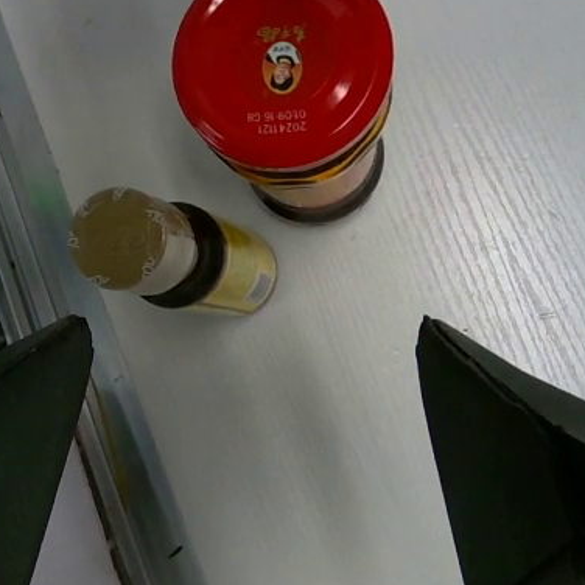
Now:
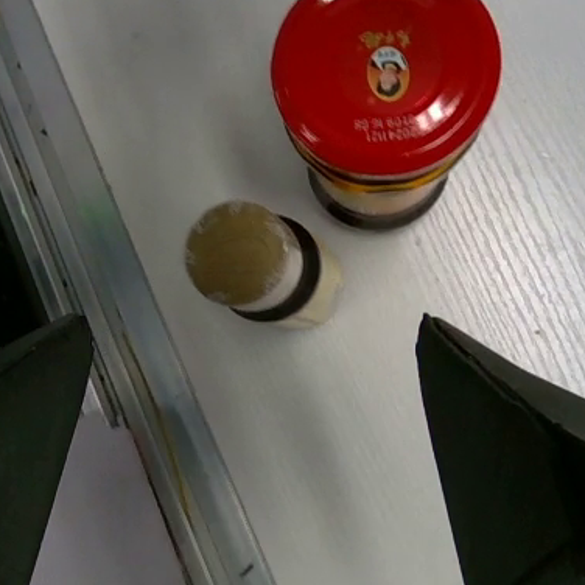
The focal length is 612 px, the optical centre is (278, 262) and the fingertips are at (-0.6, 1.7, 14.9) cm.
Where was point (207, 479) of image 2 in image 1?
[140, 461]
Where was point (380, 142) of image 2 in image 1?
[271, 134]
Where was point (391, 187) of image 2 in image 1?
[294, 180]
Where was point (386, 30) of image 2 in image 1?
[283, 25]
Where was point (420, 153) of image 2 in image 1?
[317, 146]
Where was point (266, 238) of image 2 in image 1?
[145, 225]
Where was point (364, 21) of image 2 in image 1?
[262, 16]
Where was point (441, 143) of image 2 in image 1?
[334, 136]
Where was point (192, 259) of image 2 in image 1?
[75, 242]
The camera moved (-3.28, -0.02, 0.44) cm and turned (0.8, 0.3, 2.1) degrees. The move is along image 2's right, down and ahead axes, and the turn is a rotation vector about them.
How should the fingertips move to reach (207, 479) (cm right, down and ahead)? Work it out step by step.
Match in image 1: (140, 461)
Lens distortion: small
With the camera's turn undone = (140, 461) rotated by (-0.8, -0.3, -2.1) degrees = (144, 476)
Shift in x = 144 - 207 = -63 px
Pixels from centre = 144 - 278 = -134 px
Depth = (focal length × move right - pixels from centre × move ahead) / shift = (612 × (-3.28) - (-134) × 0.44) / (-63) = (-2007.36 - (-58.96)) / (-63) = -1948.4 / (-63) = 30.9 cm
Right of the camera = (x - centre x) × depth / focal length = (207 - 278) × 30.9 / 612 = -3.6 cm
Down from the camera = (y - centre y) × depth / focal length = (479 - 262) × 30.9 / 612 = 11.0 cm
From the fingertips = (right, down, depth) - fingertips = (-3.6, 11.0, 30.9) - (-0.6, 1.7, 14.9) = (-3.0, 9.3, 16.0) cm
Between the fingers? no
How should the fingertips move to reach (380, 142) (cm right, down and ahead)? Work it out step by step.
Match in image 1: (271, 134)
Lens distortion: small
With the camera's turn undone = (271, 134) rotated by (-0.8, -0.3, -2.1) degrees = (263, 143)
Shift in x = 263 - 380 = -117 px
Pixels from centre = 263 - 278 = -15 px
Depth = (focal length × move right - pixels from centre × move ahead) / shift = (612 × (-3.28) - (-15) × 0.44) / (-117) = (-2007.36 - (-6.6)) / (-117) = -2000.76 / (-117) = 17.1 cm
Right of the camera = (x - centre x) × depth / focal length = (380 - 278) × 17.1 / 612 = 2.9 cm
Down from the camera = (y - centre y) × depth / focal length = (142 - 262) × 17.1 / 612 = -3.4 cm
From the fingertips = (right, down, depth) - fingertips = (2.9, -3.4, 17.1) - (-0.6, 1.7, 14.9) = (3.5, -5.1, 2.2) cm
Between the fingers? no
